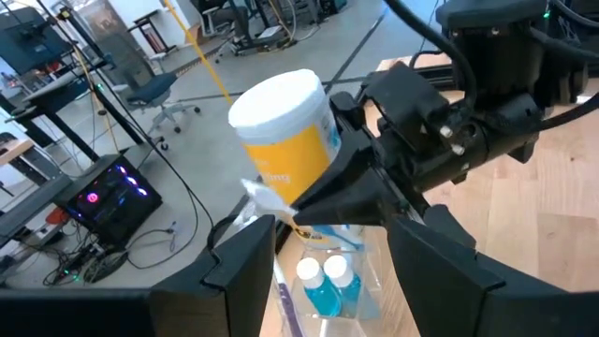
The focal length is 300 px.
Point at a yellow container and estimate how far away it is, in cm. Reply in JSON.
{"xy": [282, 120], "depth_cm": 28.7}
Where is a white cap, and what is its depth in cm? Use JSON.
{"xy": [309, 270], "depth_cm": 28.2}
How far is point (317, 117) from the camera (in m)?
0.302
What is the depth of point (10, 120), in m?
2.327
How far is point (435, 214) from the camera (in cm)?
18.9
